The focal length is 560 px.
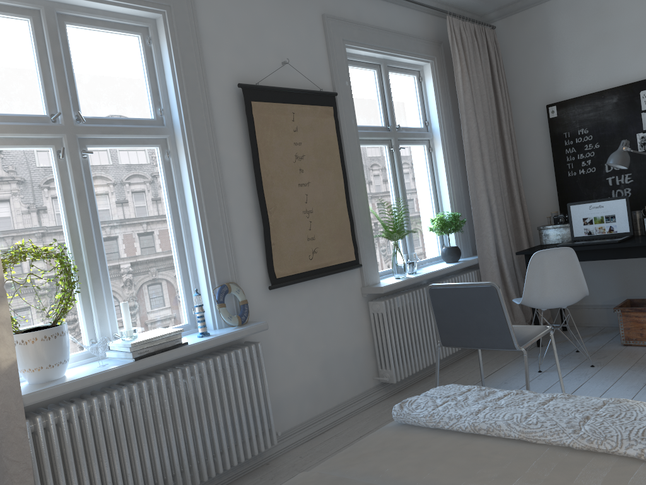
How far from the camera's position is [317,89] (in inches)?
139

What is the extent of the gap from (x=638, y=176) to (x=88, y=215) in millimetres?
3956

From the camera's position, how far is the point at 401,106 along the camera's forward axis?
4.37 m

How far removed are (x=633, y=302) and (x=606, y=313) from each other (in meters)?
0.44

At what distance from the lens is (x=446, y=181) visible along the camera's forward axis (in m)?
4.54

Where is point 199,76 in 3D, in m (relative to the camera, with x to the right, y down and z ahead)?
(-0.63, -0.90, 2.88)

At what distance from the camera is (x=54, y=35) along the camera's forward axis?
246 centimetres

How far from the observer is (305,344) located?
10.8 feet

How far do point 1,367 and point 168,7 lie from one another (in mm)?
1846

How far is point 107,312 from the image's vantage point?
99.9 inches

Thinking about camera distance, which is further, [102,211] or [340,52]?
[340,52]

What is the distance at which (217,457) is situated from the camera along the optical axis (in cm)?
264

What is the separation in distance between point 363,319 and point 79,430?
194 cm

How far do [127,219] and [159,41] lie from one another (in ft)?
3.01

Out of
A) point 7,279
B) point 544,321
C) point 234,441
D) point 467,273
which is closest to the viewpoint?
point 7,279

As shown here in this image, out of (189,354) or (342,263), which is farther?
(342,263)

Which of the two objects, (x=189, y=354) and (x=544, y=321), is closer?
(x=189, y=354)

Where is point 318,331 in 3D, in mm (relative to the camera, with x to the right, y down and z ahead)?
(-25, 477, 3378)

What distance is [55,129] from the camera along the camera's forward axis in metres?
2.43

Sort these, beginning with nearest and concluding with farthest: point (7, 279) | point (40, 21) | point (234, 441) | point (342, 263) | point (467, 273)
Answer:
point (7, 279) → point (40, 21) → point (234, 441) → point (342, 263) → point (467, 273)

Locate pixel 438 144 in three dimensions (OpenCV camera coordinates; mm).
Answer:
(935, -880, 4541)

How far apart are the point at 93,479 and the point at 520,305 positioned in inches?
139

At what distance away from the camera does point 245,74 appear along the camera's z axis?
3.12 meters
